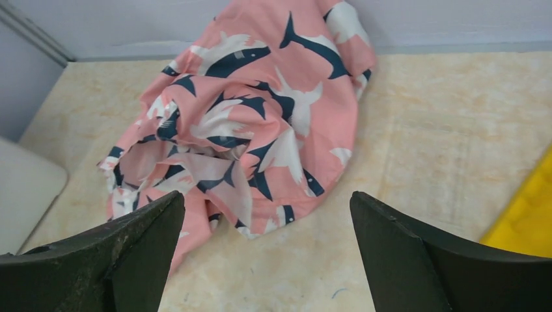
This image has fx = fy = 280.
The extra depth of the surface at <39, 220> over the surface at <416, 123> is 0.105 m.
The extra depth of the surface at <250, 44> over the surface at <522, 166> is 0.078 m.
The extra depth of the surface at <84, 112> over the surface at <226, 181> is 0.207 m.
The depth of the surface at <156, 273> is 0.112 m.
